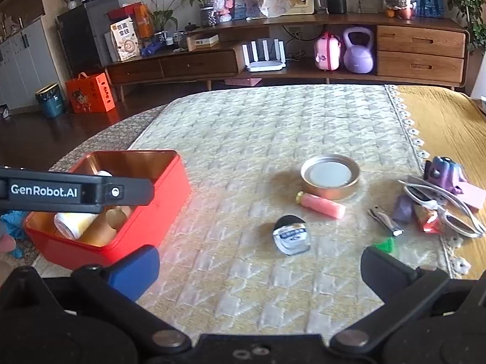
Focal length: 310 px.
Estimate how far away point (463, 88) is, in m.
1.455
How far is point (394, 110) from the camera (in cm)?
55.0
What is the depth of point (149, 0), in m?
2.035
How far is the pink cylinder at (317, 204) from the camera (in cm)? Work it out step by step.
Physical span ≈ 6.2 cm
Edges: (296, 197), (344, 214)
Span in pixels = sqrt((344 - 296)^2 + (214 - 197)^2) = 51 px
Distance from the camera = focal length * physical span / span in pixels = 310 * 6.2 / 51 = 37.7 cm
